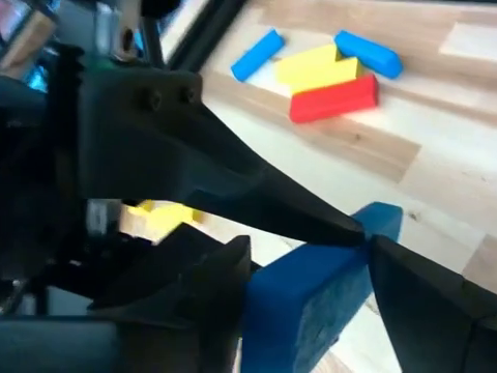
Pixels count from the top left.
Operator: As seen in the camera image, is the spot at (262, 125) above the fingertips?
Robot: Yes.
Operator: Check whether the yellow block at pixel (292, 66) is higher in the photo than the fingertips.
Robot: Yes.
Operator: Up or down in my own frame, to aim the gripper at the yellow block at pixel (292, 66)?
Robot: Move the gripper up.
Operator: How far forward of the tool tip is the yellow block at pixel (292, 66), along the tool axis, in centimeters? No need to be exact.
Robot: About 31 cm.
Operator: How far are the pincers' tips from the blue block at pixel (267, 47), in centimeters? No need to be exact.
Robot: About 38 cm straight-line.
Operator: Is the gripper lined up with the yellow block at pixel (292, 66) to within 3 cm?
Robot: no
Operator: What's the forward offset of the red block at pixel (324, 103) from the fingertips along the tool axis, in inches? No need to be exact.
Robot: The red block at pixel (324, 103): 10 in.
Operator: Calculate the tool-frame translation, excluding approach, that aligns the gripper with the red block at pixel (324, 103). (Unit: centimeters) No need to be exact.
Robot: It's 3 cm to the right and 2 cm up in the gripper's frame.
